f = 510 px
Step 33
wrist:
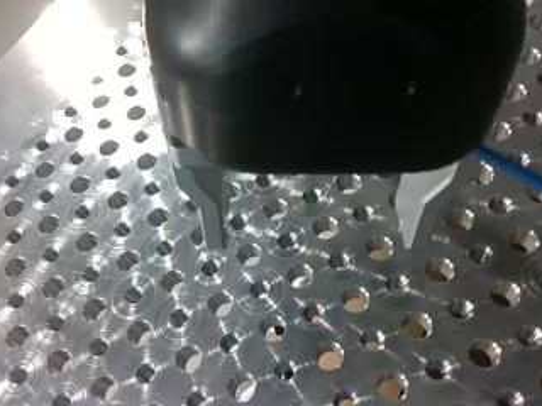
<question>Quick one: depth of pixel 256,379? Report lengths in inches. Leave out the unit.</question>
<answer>6.2</answer>
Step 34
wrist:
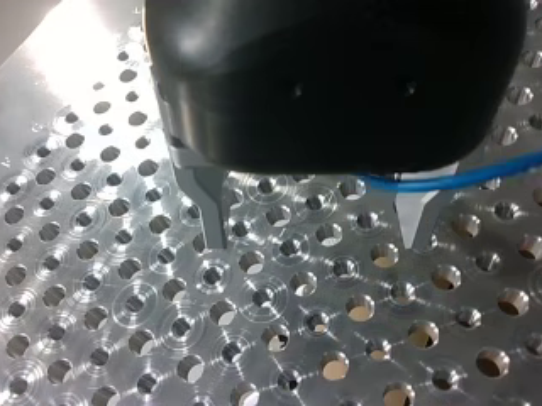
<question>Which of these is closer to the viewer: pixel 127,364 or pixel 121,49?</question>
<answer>pixel 127,364</answer>
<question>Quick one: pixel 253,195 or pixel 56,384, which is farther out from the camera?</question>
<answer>pixel 253,195</answer>
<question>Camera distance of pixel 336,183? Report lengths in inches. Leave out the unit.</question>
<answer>7.4</answer>
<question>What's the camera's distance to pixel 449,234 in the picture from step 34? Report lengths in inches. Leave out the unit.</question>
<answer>6.6</answer>
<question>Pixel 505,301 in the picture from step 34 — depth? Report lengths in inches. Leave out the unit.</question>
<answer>6.1</answer>
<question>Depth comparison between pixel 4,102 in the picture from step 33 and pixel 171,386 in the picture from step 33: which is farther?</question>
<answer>pixel 4,102 in the picture from step 33</answer>
